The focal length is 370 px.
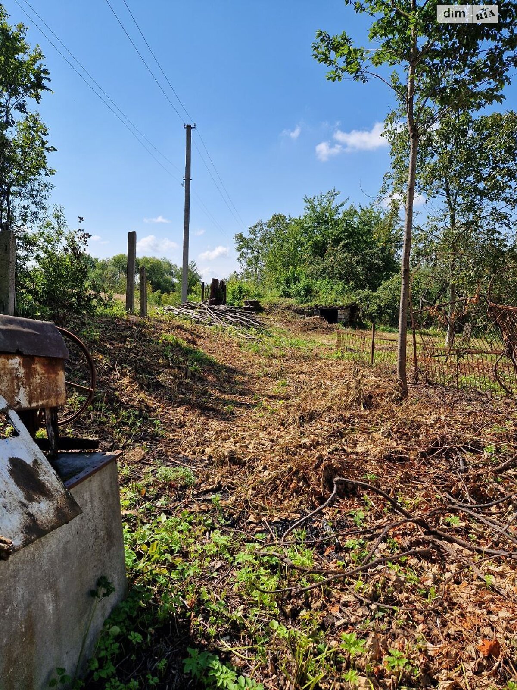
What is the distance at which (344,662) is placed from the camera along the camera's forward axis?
2031mm

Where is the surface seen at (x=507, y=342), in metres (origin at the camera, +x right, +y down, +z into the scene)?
(3.89, -0.04, 5.81)

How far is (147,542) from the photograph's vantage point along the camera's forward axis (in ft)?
9.50

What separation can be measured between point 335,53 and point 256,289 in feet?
73.1

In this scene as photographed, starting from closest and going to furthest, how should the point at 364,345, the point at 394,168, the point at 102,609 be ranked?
the point at 102,609 → the point at 364,345 → the point at 394,168

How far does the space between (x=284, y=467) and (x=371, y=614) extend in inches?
67.0

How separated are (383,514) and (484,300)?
566 centimetres

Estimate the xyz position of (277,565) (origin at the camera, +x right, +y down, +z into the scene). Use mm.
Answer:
(142, 1665, 2814)

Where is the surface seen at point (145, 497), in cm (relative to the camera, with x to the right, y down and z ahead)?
(-108, 146, 356)

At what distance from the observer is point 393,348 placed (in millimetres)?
12625

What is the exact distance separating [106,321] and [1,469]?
7705 millimetres

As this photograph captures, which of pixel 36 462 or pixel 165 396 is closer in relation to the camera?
pixel 36 462

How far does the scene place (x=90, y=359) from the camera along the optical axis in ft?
8.41

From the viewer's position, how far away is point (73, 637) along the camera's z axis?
1766 millimetres

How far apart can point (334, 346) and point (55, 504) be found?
1266cm

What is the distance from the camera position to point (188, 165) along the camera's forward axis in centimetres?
1780

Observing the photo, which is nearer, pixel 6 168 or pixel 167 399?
pixel 167 399

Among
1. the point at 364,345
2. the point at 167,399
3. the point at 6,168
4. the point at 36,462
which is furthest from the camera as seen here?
the point at 364,345

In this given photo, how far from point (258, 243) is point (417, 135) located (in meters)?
52.4

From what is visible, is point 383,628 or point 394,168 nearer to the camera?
point 383,628

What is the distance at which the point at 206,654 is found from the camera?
6.81 ft

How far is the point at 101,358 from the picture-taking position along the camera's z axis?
640cm

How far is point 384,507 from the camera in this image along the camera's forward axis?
3441 millimetres
